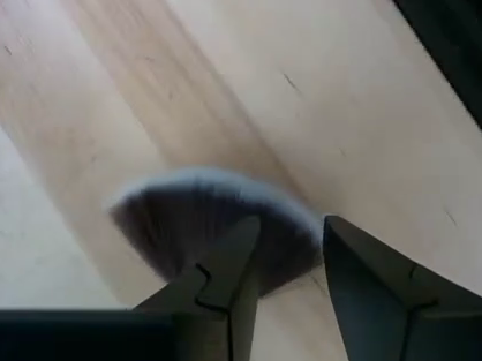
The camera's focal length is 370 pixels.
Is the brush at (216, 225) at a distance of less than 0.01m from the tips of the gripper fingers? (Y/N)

N

